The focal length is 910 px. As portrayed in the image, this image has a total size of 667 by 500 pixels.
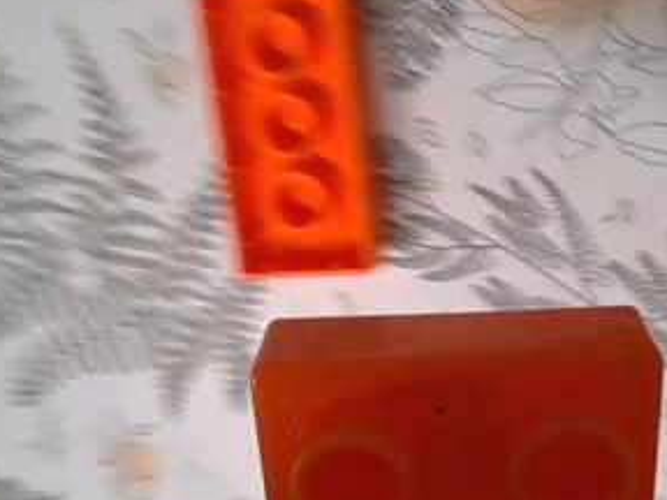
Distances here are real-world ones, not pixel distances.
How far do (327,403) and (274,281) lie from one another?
150 millimetres

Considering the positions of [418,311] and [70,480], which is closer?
[418,311]

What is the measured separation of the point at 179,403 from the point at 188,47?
8.7cm

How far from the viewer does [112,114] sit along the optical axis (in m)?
0.224

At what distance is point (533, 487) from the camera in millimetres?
66

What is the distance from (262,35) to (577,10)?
0.211 feet

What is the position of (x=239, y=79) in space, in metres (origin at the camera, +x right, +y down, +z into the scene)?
(-0.019, -0.035, 0.198)

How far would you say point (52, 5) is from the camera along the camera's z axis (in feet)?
0.733

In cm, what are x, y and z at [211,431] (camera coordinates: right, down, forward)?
(-3.0, 4.6, 23.2)

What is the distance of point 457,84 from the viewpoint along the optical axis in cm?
19.3

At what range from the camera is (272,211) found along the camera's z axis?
7.93 inches

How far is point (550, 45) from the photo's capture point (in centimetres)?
18.4

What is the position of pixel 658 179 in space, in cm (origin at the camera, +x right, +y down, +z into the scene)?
(6.7, -1.5, 18.1)

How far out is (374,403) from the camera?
0.067 metres

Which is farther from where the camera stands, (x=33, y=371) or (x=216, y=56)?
(x=33, y=371)

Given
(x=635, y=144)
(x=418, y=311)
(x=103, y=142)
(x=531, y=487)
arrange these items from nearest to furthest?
(x=531, y=487), (x=635, y=144), (x=418, y=311), (x=103, y=142)

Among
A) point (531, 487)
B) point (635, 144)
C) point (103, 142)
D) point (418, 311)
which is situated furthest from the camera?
point (103, 142)

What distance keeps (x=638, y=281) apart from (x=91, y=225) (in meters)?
0.132

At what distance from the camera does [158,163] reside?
22.2cm

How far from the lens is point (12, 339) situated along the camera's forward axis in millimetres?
248

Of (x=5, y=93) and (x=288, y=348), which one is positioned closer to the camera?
(x=288, y=348)

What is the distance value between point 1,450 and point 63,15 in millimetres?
118

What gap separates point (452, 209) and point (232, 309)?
0.198 feet
